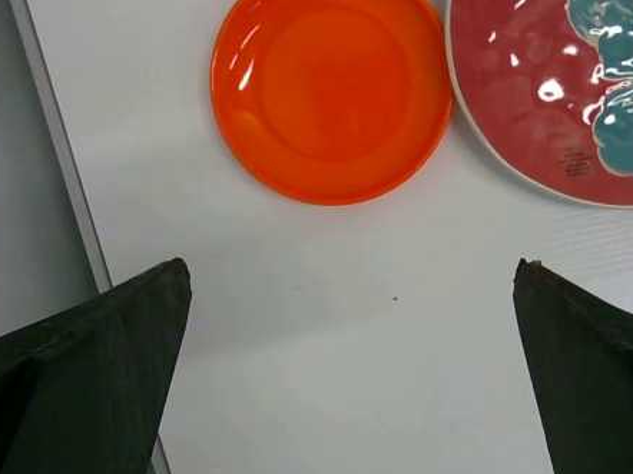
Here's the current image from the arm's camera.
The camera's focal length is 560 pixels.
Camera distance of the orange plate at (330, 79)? roughly 34.8 cm
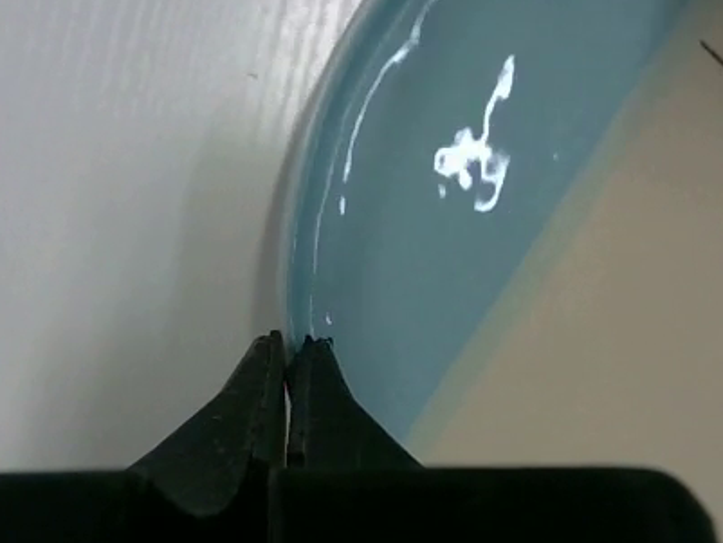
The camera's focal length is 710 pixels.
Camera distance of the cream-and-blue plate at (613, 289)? roughly 17.4 cm
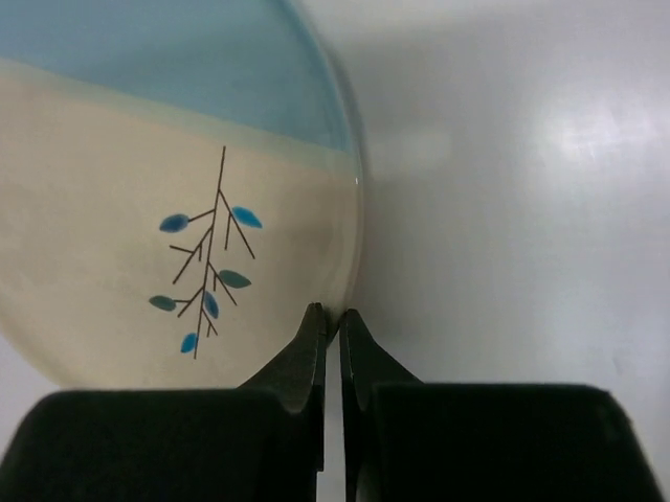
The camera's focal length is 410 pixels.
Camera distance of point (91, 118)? roughly 14.9 cm
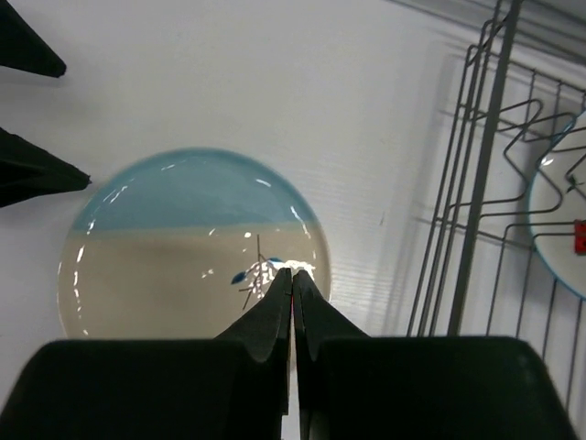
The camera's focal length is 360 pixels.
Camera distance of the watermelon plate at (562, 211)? roughly 31.1 cm
